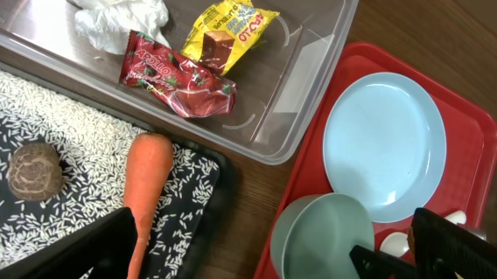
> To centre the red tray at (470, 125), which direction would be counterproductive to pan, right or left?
Left
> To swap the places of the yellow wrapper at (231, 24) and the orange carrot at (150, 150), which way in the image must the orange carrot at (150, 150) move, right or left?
Right
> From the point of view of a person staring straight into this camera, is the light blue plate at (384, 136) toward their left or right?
Left
